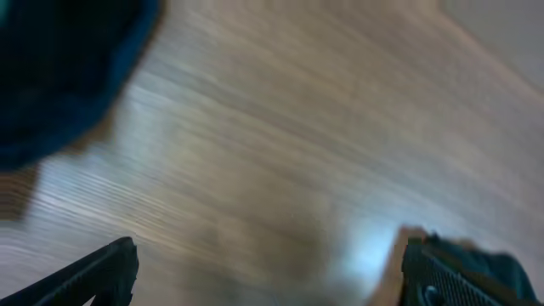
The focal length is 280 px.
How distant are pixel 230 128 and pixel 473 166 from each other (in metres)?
0.319

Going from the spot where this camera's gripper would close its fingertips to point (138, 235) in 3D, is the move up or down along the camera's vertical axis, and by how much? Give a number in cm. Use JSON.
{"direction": "down", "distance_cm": 3.3}

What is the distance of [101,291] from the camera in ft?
0.258

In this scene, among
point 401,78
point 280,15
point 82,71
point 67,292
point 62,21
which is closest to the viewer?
point 67,292

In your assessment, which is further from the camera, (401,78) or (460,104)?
(460,104)

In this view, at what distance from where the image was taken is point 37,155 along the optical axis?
194 mm

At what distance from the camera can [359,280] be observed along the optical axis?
0.943 ft

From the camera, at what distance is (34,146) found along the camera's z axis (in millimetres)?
188

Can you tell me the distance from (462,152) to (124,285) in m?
0.394

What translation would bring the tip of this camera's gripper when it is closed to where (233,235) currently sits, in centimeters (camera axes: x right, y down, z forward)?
(-3.4, 3.9, 15.2)

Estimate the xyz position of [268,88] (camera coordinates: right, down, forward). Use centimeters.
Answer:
(-0.4, -6.3, 26.7)

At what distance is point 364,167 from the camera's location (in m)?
0.298

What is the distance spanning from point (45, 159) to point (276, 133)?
18.6 centimetres

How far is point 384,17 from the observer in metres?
0.319

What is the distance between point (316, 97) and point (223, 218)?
0.492 feet

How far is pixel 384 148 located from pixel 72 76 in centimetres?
29.8

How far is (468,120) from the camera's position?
14.03 inches

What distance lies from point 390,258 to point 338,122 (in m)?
0.161

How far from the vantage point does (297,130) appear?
274 millimetres

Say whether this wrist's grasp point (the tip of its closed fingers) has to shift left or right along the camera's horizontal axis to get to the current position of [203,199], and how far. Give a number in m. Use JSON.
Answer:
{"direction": "left", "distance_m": 0.059}

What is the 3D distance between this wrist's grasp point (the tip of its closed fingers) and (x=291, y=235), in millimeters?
177

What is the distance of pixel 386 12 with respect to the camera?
0.321m

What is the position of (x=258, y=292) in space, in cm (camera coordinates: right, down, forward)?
(-1.2, 12.8, 25.2)

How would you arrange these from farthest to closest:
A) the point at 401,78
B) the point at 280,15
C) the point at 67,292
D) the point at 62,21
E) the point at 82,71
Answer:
the point at 401,78
the point at 280,15
the point at 82,71
the point at 62,21
the point at 67,292

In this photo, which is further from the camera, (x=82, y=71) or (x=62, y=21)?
(x=82, y=71)

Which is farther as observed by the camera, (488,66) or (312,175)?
(488,66)

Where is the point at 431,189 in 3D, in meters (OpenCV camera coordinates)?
(0.190, 0.044, 0.328)
